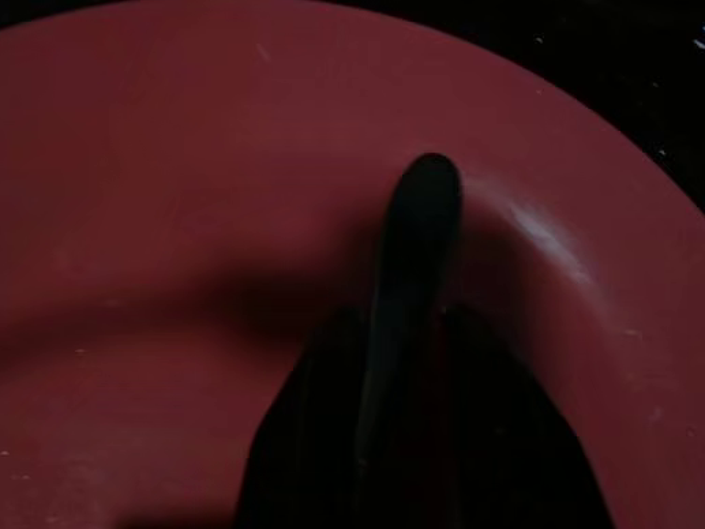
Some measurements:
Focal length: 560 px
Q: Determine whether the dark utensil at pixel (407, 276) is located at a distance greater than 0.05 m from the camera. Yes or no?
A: yes
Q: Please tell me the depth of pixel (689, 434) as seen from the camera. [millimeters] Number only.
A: 112
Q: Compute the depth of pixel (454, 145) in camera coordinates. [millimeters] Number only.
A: 127
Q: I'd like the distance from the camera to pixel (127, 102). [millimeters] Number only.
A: 119
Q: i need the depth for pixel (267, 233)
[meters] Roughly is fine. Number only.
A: 0.12
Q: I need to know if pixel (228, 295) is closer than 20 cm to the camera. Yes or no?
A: yes
